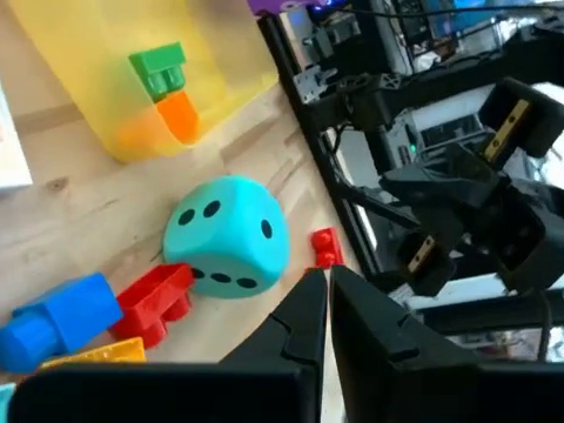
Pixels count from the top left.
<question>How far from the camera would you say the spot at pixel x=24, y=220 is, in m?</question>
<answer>0.233 metres</answer>
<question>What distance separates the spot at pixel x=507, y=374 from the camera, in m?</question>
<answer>0.034 metres</answer>
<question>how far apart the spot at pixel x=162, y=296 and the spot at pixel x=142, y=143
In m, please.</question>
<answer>0.111 metres</answer>
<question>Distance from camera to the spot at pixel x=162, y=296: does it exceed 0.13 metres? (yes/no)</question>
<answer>Yes</answer>
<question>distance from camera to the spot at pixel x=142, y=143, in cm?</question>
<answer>27.9 centimetres</answer>
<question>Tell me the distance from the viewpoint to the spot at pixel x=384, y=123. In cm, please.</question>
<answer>62.9 centimetres</answer>
